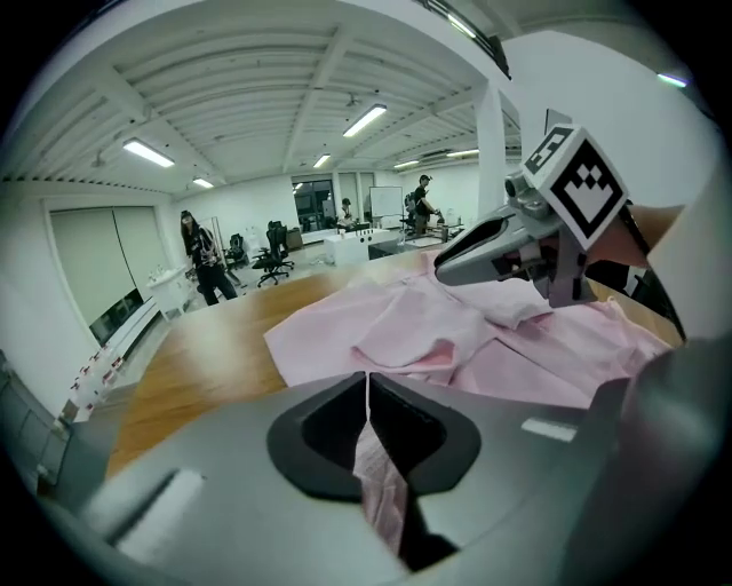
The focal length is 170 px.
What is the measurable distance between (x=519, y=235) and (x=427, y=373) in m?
0.151

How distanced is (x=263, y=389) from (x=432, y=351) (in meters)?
0.192

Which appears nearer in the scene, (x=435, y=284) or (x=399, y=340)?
(x=399, y=340)

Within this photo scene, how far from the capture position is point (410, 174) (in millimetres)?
5539

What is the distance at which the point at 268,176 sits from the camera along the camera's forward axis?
4.566 metres

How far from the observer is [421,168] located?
16.717ft

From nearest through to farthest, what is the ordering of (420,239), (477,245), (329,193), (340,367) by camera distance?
(477,245), (340,367), (420,239), (329,193)

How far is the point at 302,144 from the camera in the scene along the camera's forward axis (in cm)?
326.2

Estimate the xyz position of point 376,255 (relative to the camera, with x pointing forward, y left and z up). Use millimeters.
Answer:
(1504, -118, 303)

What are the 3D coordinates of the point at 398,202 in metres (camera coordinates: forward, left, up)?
(5.052, -1.106, 2.780)

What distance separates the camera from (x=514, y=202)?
133mm

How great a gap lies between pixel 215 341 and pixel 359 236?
377.2 cm

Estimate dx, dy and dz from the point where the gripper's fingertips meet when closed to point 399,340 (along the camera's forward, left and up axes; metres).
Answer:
(0.096, -0.037, -0.009)

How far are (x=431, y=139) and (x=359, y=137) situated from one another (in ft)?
6.207

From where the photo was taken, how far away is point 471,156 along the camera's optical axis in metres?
3.776

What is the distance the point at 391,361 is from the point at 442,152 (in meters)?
6.220

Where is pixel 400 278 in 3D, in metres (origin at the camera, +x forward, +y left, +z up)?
(0.367, -0.081, 0.025)

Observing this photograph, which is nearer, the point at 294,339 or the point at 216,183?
the point at 294,339

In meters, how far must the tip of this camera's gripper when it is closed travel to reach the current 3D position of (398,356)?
0.084

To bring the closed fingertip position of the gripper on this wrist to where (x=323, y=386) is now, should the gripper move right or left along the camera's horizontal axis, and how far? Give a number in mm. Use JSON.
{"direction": "left", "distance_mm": 30}

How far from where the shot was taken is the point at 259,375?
0.176 meters

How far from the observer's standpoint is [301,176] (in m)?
4.973

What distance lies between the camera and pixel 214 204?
411.4cm

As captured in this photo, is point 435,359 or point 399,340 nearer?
point 435,359

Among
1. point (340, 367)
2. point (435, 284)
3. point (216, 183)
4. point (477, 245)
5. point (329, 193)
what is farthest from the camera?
point (329, 193)

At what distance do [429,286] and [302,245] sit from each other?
6.087m

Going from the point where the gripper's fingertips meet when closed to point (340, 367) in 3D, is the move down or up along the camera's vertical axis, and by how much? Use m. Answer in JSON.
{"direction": "down", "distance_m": 0.032}
